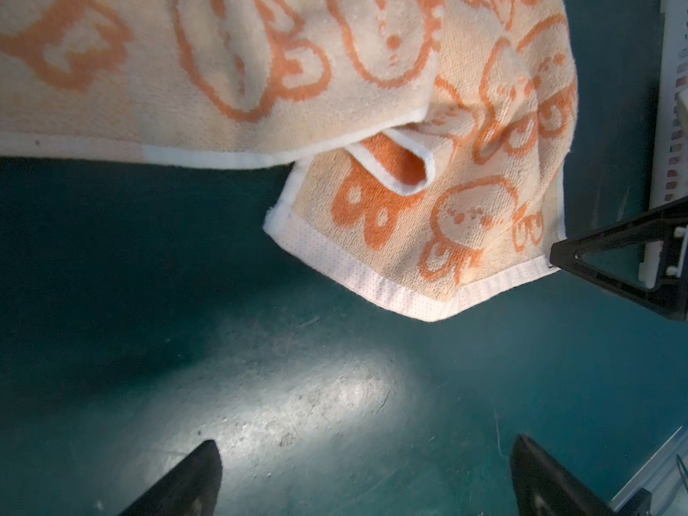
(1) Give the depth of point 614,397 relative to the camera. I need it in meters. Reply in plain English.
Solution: The distance from the camera to point 614,397 is 0.300 m.
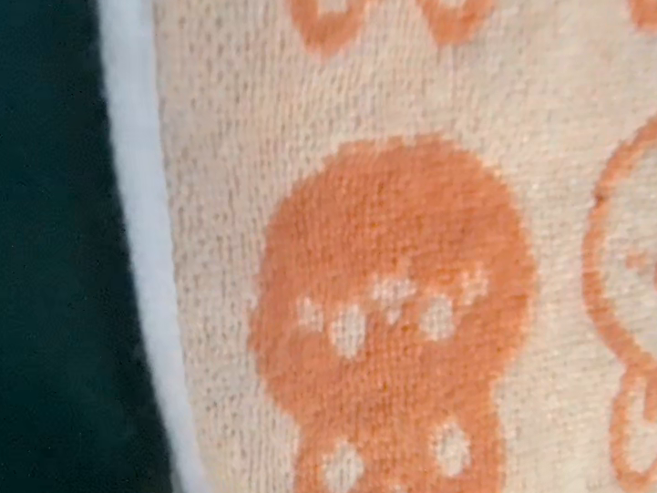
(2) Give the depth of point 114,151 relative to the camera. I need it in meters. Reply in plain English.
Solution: The distance from the camera to point 114,151 is 0.082 m.
